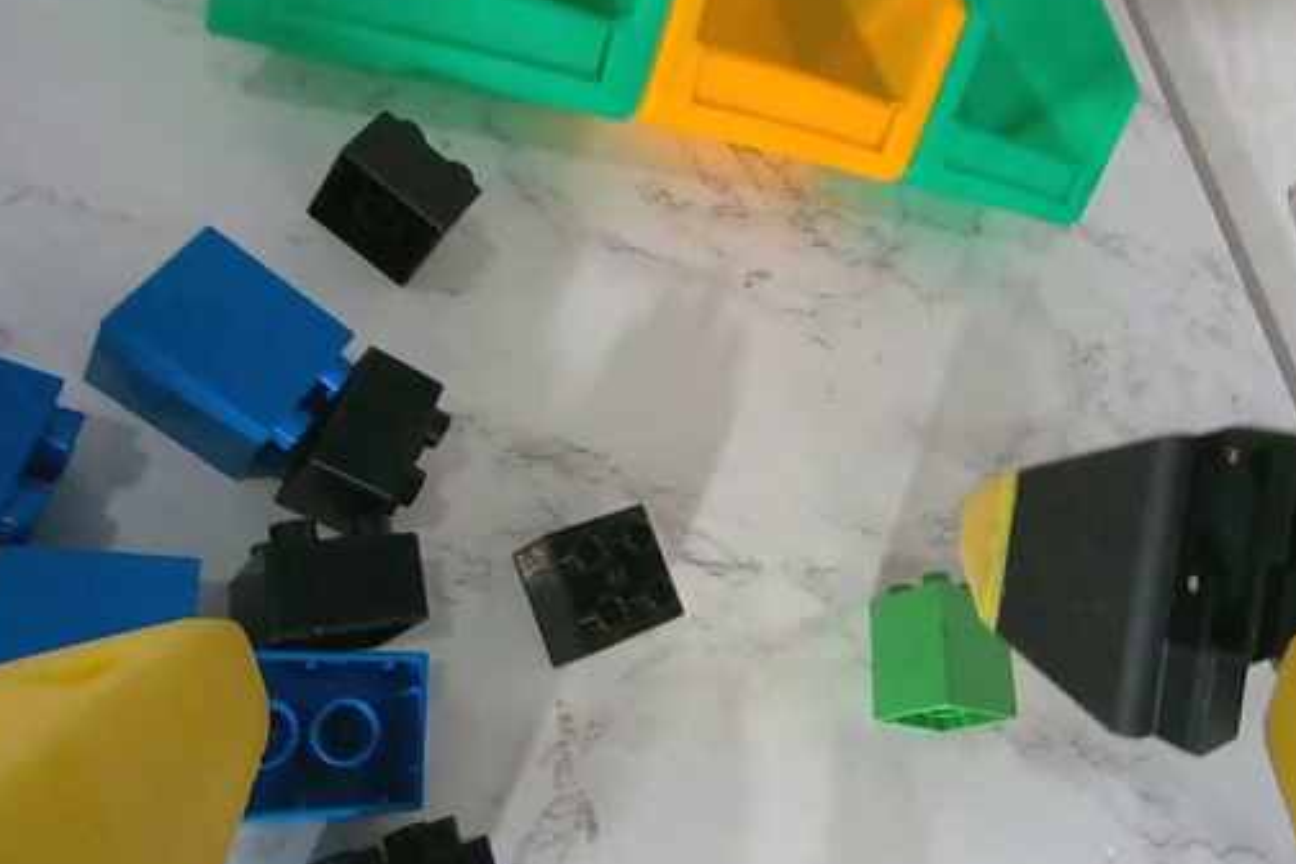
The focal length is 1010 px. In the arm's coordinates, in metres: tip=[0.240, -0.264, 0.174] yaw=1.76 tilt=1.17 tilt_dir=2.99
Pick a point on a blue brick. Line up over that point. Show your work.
Blue brick: pixel (6, 441)
Going straight down, the gripper lands at: (309, 815)
Offset right in the picture ≈ -0.069 m
Offset up in the picture ≈ 0.055 m
Picture right, in the arm's axes = (cos(yaw), sin(yaw)) = (cos(1.76), sin(1.76)) = (-0.188, 0.982)
Picture up, in the arm's axes = (-sin(yaw), cos(yaw)) = (-0.982, -0.188)
Move = offset right × picture right + offset up × picture up = -0.069 × (-0.188, 0.982) + 0.055 × (-0.982, -0.188) = (-0.041, -0.078) m
Goal = tip + move = (0.240, -0.264) + (-0.041, -0.078) = (0.199, -0.342) m
Length of the move = √((-0.041)² + (-0.078)²) = 0.088 m
Lined up already (within 0.02 m)? 0.088 ≥ 0.02, so no
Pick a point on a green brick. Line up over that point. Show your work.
Green brick: pixel (945, 677)
Going straight down, the gripper lands at: (309, 815)
Offset right in the picture ≈ 0.169 m
Offset up in the picture ≈ 0.051 m
Picture right, in the arm's axes = (cos(yaw), sin(yaw)) = (cos(1.76), sin(1.76)) = (-0.188, 0.982)
Picture up, in the arm's axes = (-sin(yaw), cos(yaw)) = (-0.982, -0.188)
Move = offset right × picture right + offset up × picture up = 0.169 × (-0.188, 0.982) + 0.051 × (-0.982, -0.188) = (-0.082, 0.156) m
Goal = tip + move = (0.240, -0.264) + (-0.082, 0.156) = (0.158, -0.108) m
Length of the move = √((-0.082)² + 0.156²) = 0.176 m
Lined up already (within 0.02 m)? 0.176 ≥ 0.02, so no
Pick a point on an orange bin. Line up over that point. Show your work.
Orange bin: pixel (819, 9)
Going straight down, the gripper lands at: (309, 815)
Offset right in the picture ≈ 0.127 m
Offset up in the picture ≈ 0.315 m
Picture right, in the arm's axes = (cos(yaw), sin(yaw)) = (cos(1.76), sin(1.76)) = (-0.188, 0.982)
Picture up, in the arm's axes = (-sin(yaw), cos(yaw)) = (-0.982, -0.188)
Move = offset right × picture right + offset up × picture up = 0.127 × (-0.188, 0.982) + 0.315 × (-0.982, -0.188) = (-0.333, 0.065) m
Goal = tip + move = (0.240, -0.264) + (-0.333, 0.065) = (-0.093, -0.199) m
Length of the move = √((-0.333)² + 0.065²) = 0.339 m
Lined up already (within 0.02 m)? 0.339 ≥ 0.02, so no
